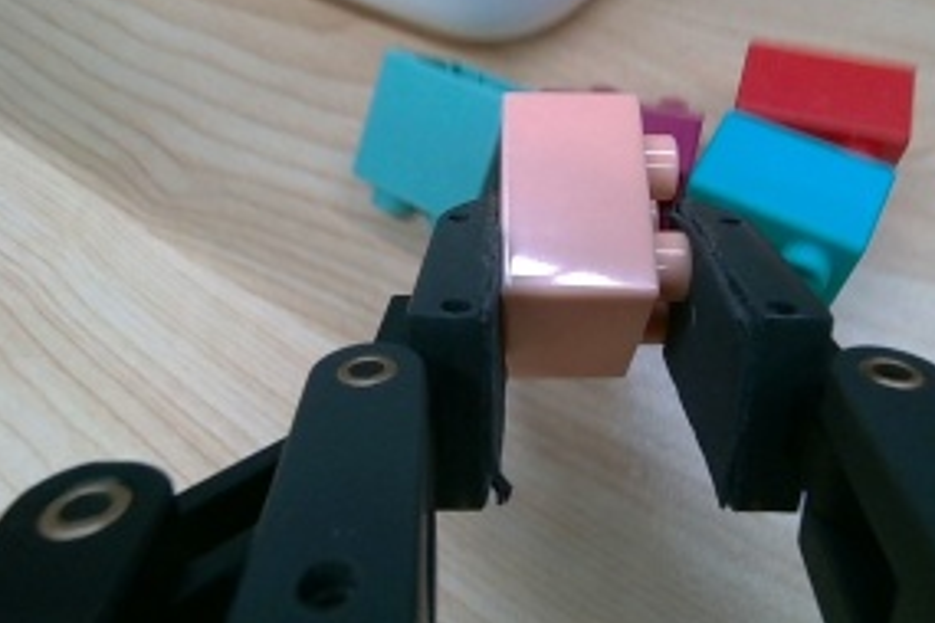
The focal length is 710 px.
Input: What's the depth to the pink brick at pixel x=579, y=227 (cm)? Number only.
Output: 9.0
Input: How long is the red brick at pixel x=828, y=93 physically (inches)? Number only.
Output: 1.2
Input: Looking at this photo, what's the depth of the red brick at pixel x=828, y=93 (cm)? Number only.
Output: 13.4
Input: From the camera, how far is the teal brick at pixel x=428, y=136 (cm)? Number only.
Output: 14.7
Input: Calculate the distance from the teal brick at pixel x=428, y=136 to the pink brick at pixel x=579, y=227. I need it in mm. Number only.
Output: 66
